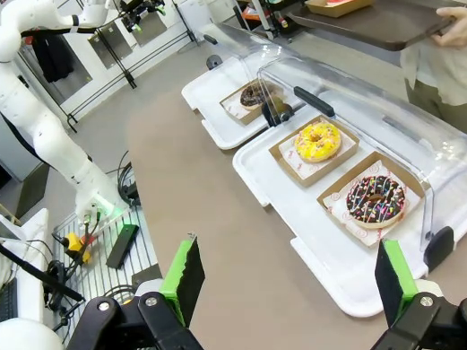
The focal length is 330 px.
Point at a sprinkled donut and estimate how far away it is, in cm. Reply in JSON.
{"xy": [376, 200], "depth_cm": 48.8}
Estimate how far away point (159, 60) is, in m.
4.001
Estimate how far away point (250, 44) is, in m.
0.702
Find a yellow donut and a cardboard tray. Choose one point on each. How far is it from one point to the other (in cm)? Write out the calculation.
Yellow donut: pixel (318, 142), depth ≈ 63.4 cm
Cardboard tray: pixel (274, 150), depth ≈ 67.2 cm
Difference across the image ≈ 8.7 cm
Depth difference = 67.2 - 63.4 = 3.8 cm
Distance = sqrt(difference across the image^2 + depth difference^2) = sqrt(8.7^2 + 3.8^2) = 9.5 cm
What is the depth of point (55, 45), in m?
3.206
